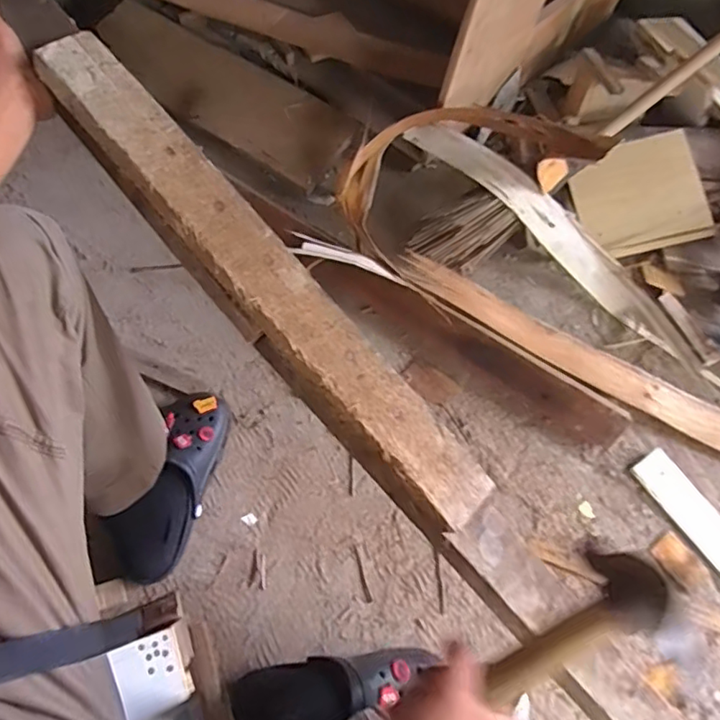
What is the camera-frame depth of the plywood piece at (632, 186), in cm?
102.5
